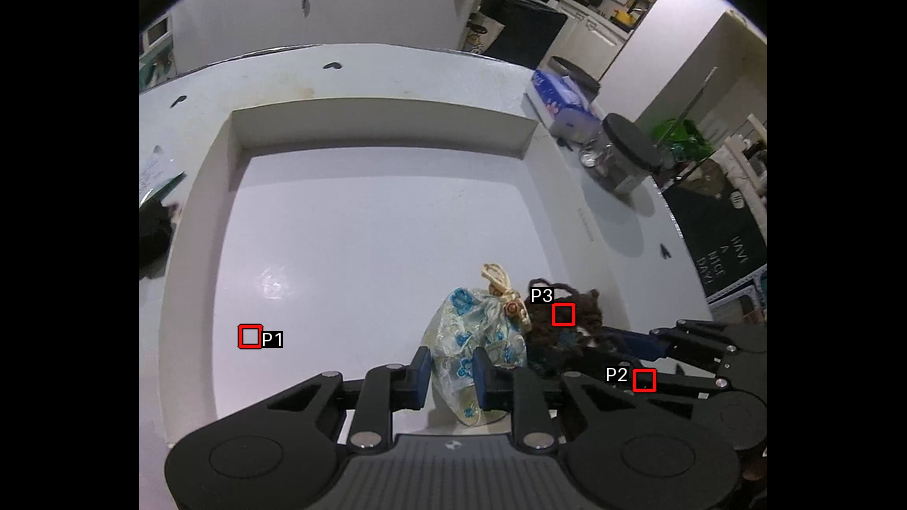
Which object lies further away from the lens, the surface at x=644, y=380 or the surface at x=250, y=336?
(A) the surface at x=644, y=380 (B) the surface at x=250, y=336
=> (B) the surface at x=250, y=336
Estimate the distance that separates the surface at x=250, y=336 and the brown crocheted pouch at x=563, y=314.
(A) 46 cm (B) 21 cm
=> (B) 21 cm
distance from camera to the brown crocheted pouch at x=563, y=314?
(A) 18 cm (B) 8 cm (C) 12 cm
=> (A) 18 cm
